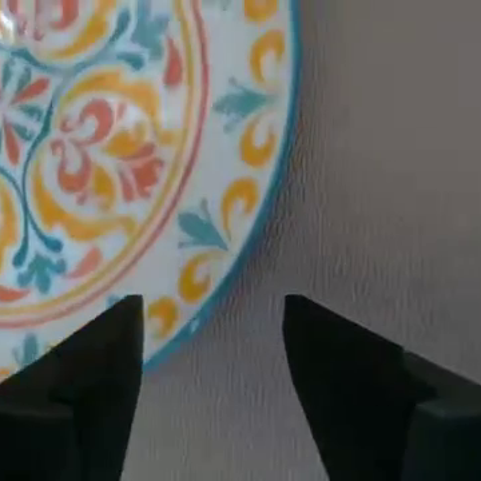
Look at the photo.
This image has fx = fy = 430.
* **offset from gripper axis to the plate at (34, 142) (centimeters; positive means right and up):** (-6, 4)
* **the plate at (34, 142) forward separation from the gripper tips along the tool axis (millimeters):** 52
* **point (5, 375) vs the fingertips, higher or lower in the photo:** lower
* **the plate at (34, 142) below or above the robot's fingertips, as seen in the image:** above
